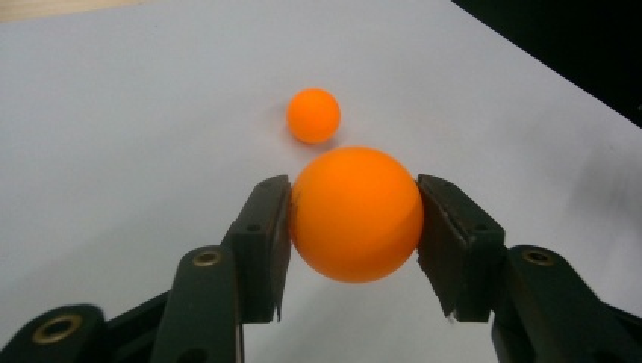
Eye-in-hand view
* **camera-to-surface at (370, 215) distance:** 0.07 meters
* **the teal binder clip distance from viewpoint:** not visible
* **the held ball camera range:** 0.07 meters
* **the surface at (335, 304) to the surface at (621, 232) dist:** 0.28 meters
